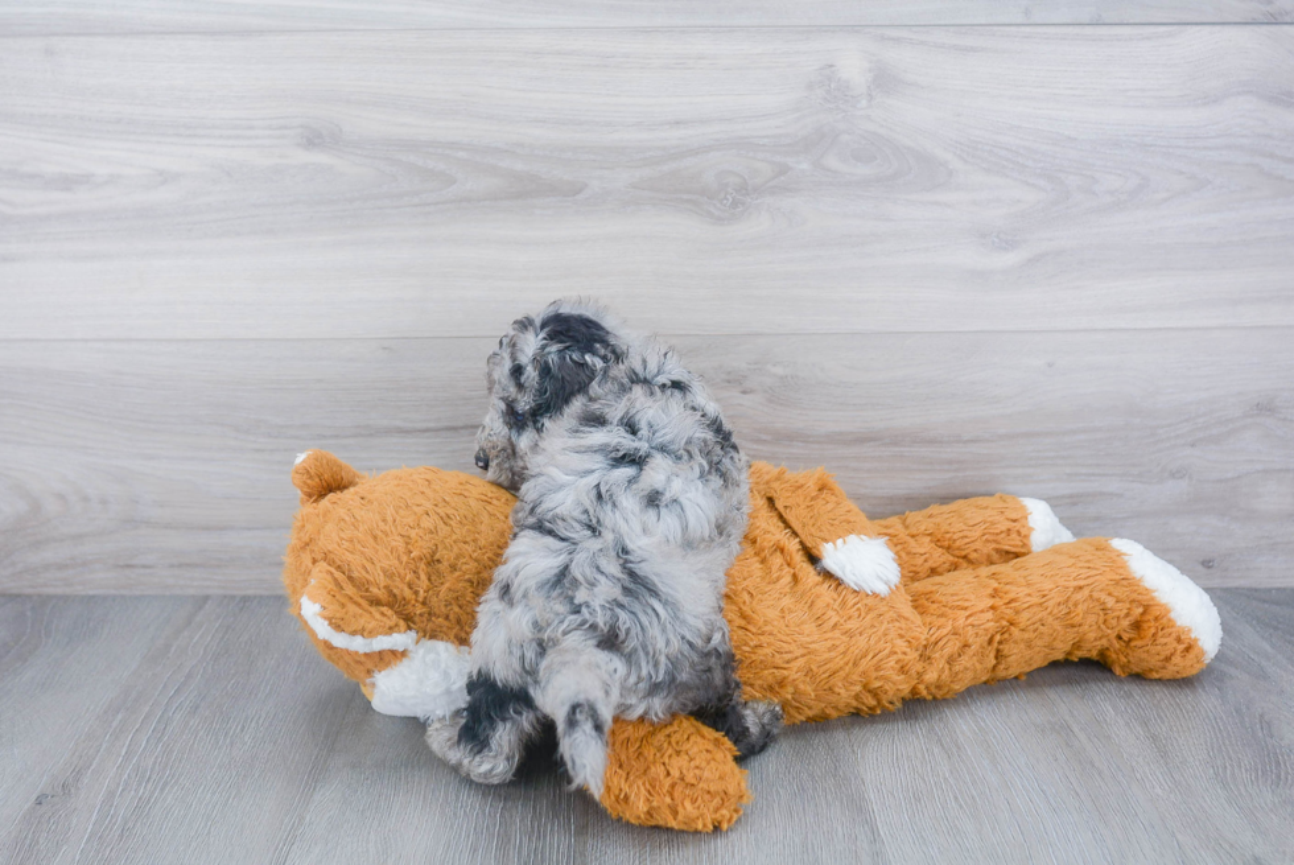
how long the orange plush fox toy in real life Approximately 58.8 centimeters.
I'm wondering whether the gray merle puppy at pixel 601,551 is less wide than 20 centimeters. Yes.
Camera-to-orange plush fox toy range? Approximately 74.2 centimeters.
Tell me the distance between the gray merle puppy at pixel 601,551 and the orange plush fox toy at pixel 779,609. Approximately 15.0 centimeters.
